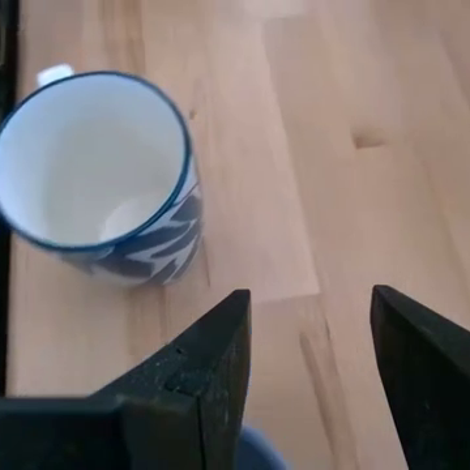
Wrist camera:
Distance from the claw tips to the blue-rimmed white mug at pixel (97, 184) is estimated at 18.4 centimeters.
